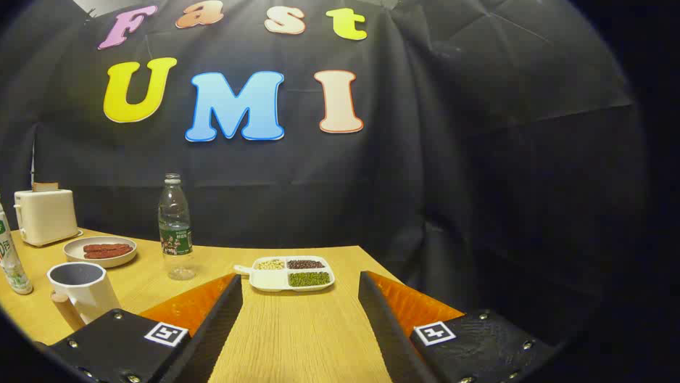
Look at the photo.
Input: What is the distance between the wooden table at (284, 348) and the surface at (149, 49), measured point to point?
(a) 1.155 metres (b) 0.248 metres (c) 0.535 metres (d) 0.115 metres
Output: a
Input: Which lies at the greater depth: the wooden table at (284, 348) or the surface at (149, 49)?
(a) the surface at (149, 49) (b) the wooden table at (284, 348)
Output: a
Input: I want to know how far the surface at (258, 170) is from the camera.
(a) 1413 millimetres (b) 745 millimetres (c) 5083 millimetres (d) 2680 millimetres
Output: b
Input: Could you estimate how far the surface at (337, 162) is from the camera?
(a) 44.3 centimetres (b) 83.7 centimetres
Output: b
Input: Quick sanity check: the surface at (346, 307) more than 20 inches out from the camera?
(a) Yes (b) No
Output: b
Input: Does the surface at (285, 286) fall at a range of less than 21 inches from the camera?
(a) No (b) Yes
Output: b
